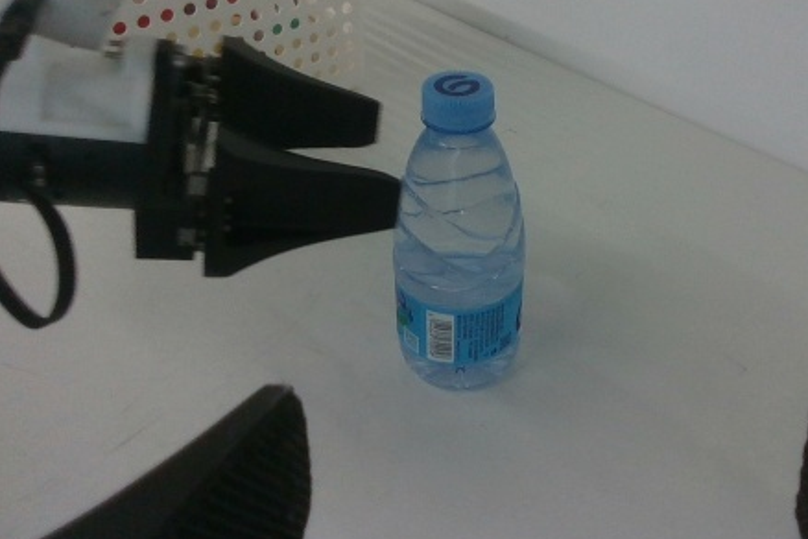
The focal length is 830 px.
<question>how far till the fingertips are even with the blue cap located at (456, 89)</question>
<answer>About 0.244 m</answer>
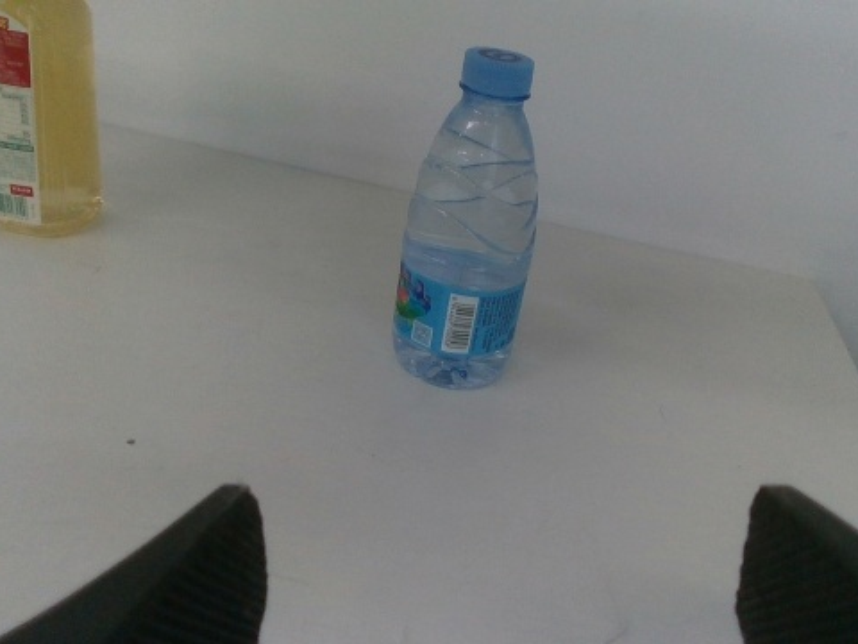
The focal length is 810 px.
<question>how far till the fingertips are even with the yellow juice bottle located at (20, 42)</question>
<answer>About 0.340 m</answer>
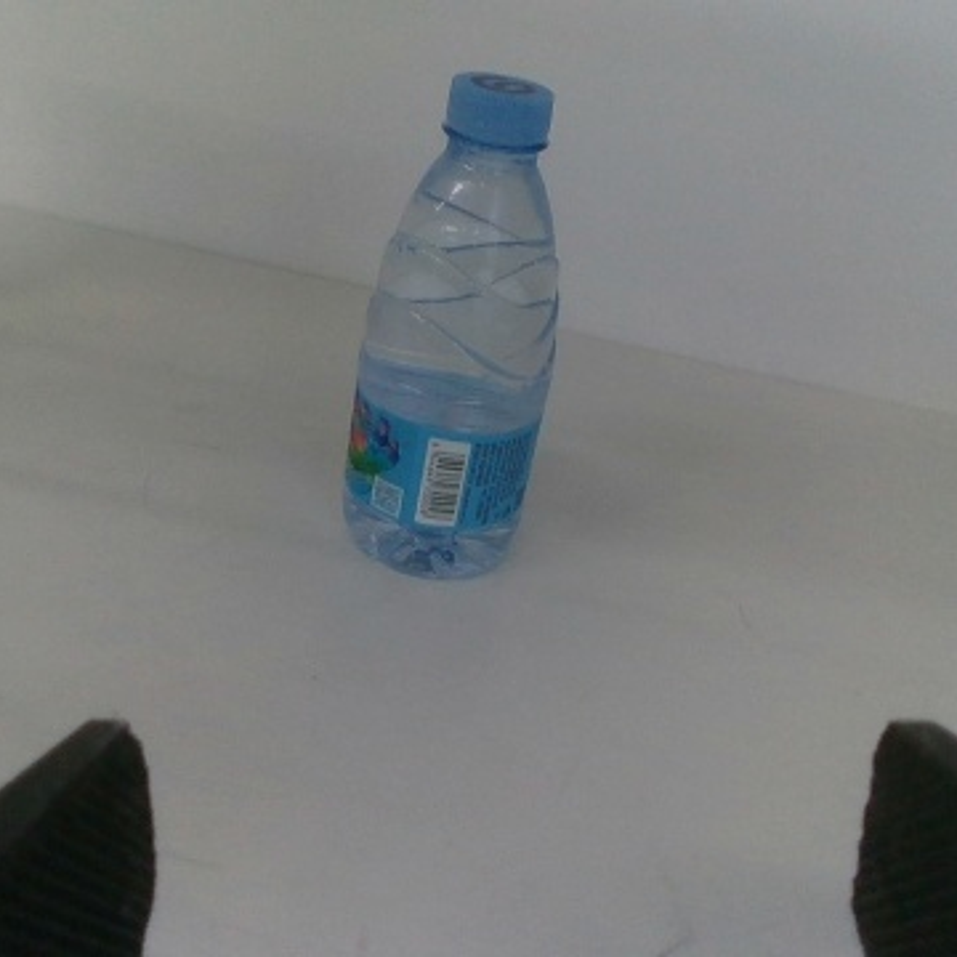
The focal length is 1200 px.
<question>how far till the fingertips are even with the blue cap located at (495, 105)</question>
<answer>About 0.266 m</answer>
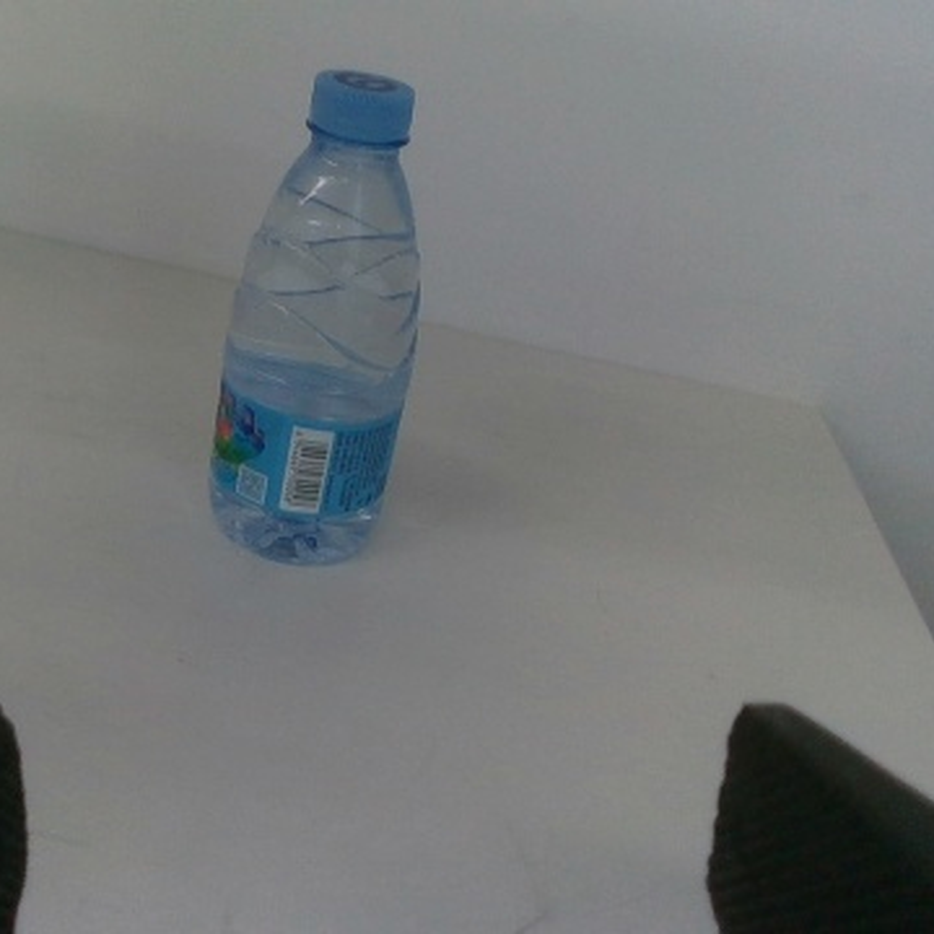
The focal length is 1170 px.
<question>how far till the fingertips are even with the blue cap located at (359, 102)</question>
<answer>About 0.267 m</answer>
